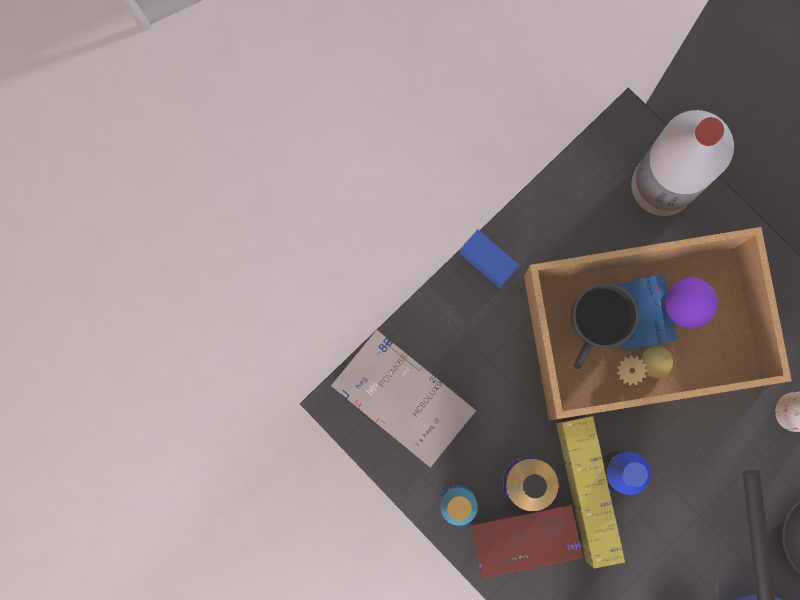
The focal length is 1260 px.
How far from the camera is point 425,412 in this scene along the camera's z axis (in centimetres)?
168.3

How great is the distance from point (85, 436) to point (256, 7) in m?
0.894

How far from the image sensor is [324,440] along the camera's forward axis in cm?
237.2

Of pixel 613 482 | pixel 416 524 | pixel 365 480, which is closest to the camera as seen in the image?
pixel 613 482

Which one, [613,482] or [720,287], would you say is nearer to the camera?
[613,482]

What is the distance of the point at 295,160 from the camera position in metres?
2.433

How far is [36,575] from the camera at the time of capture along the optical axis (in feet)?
7.748

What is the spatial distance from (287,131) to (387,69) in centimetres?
22.9

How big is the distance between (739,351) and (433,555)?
2.782 ft

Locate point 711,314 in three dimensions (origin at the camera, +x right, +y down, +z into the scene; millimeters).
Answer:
(403, 19, 1629)

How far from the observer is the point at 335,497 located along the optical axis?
2359mm

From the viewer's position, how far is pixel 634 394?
5.615 ft

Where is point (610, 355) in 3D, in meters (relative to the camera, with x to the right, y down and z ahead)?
(0.288, 0.076, 1.718)

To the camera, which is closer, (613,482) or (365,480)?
(613,482)

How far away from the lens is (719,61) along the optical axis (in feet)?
6.255

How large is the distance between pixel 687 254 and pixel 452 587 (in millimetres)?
910

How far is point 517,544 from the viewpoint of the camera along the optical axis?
162.7cm
